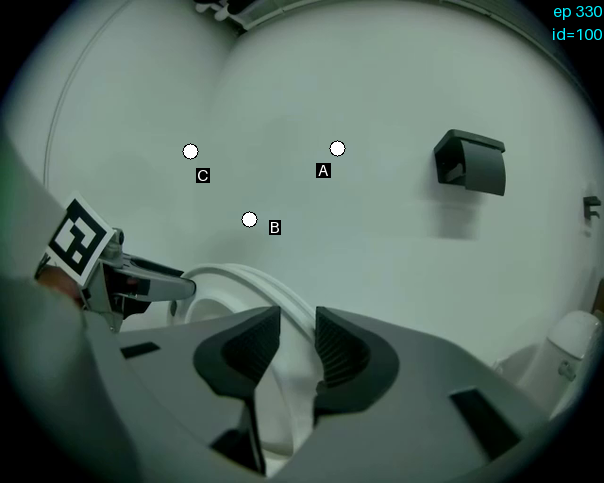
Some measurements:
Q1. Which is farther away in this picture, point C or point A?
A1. point C

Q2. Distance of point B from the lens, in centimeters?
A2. approx. 52.3 centimeters

